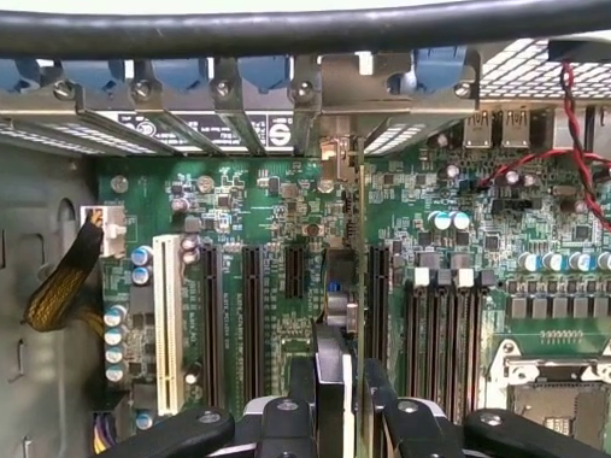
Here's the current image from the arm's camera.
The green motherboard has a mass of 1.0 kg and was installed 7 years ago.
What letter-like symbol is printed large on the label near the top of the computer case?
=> An S in a circle
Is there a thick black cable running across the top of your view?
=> Yes, a thick black cable runs across the top of the view.
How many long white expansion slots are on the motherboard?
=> One
Give the 3D distance separating the surface at (497, 319) and the spot near (334, 357). Roughly is fine. Use a full sentence.
=> As the crow flies, the surface at (497, 319) to the spot near (334, 357) is 13 centimeters.
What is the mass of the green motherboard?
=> The green motherboard has a mass of 1.0 kg.
Pick the nearer of the spot near (334, 357) and the surface at (598, 341). Use a full sentence.
=> Of the spot near (334, 357) and the surface at (598, 341), nearest the camera position is the spot near (334, 357).
i need the depth for the surface at (205, 19)
Roughly is fine. Use a full sentence.
=> From the viewpoint of this photo, the surface at (205, 19) is 8 centimeters away.
